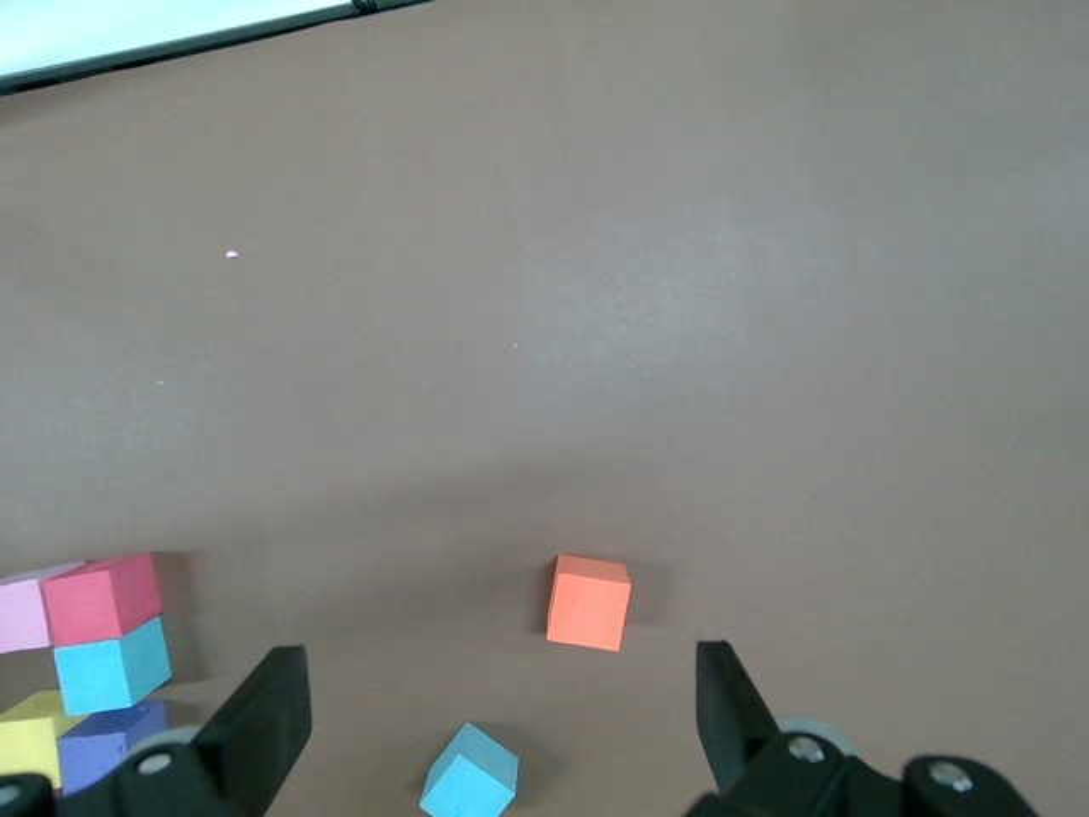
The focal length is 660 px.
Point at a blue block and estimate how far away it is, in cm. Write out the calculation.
Location: (114, 673)
Opposite edges: (105, 640), (126, 707)
Size in the image = sqrt((126 - 105)^2 + (707 - 640)^2) = 70 px
True size: about 6.0 cm
Distance from the camera = focal length * true size / size in the image = 660 * 6.0 / 70 = 56.6 cm
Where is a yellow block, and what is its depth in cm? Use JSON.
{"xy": [31, 727], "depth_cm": 57.1}
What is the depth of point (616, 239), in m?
0.592
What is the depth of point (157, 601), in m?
0.613
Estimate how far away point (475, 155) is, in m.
0.591
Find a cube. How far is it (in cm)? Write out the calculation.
Location: (591, 588)
Opposite edges: (582, 646), (596, 560)
Size in the image = sqrt((596 - 582)^2 + (646 - 560)^2) = 87 px
True size: about 7.4 cm
Distance from the camera = focal length * true size / size in the image = 660 * 7.4 / 87 = 56.1 cm
